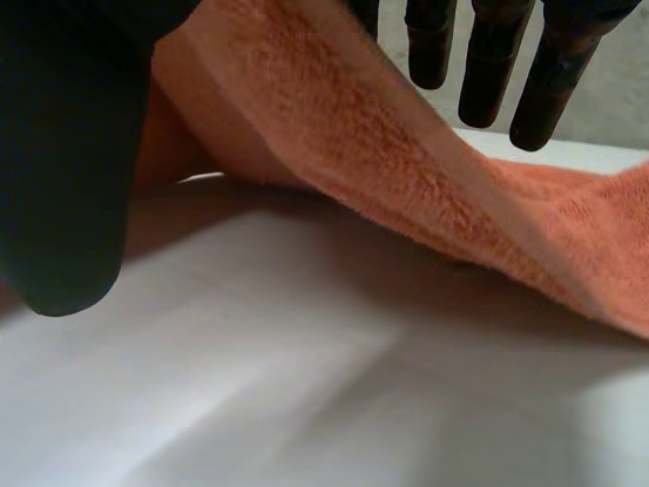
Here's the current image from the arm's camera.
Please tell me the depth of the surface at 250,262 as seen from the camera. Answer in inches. About 10.1 in.
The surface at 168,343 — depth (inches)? About 7.6 in.
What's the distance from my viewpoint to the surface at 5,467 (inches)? About 5.5 in.
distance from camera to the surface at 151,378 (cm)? About 17.5 cm.
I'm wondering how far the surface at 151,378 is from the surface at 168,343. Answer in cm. About 2.2 cm.
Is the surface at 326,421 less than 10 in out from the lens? Yes.
